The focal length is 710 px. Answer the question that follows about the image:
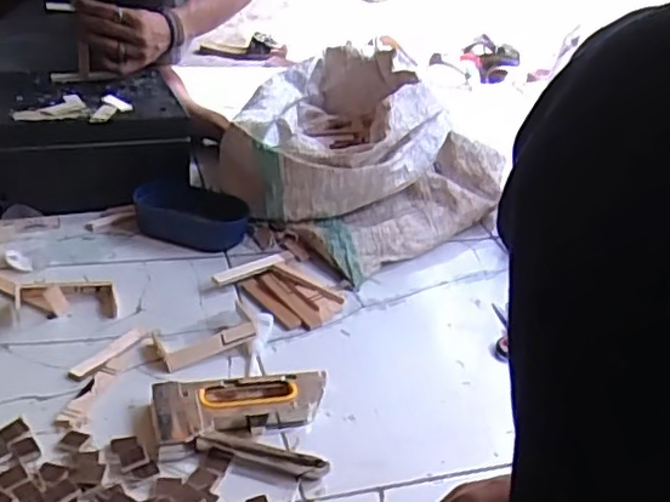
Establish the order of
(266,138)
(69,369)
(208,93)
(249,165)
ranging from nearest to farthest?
(69,369)
(249,165)
(266,138)
(208,93)

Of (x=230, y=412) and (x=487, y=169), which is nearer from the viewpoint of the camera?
(x=230, y=412)

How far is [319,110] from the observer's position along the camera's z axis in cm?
121.9

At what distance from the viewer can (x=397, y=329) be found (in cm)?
84.7

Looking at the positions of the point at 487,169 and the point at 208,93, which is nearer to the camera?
the point at 487,169

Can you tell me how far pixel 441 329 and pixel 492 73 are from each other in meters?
1.174

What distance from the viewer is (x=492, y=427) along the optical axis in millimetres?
715

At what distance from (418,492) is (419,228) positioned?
425mm

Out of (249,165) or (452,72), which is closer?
(249,165)

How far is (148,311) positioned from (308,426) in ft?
0.798

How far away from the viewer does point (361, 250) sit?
3.051ft

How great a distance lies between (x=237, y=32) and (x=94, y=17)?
1.120 m

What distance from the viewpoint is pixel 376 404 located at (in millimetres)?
738

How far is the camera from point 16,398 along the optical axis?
26.70 inches

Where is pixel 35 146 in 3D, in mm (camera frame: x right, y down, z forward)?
(-376, -132, 898)

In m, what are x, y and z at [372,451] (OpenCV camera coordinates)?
(0.035, 0.190, 0.677)

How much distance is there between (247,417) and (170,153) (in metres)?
0.446

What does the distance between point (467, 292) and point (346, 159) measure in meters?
0.230

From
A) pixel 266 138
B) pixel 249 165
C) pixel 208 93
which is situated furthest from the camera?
pixel 208 93

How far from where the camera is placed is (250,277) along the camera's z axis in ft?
2.888

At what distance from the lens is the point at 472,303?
2.953 feet

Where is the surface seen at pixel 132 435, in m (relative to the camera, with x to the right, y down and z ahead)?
(-0.183, 0.168, 0.648)

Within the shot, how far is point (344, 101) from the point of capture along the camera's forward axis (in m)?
1.234
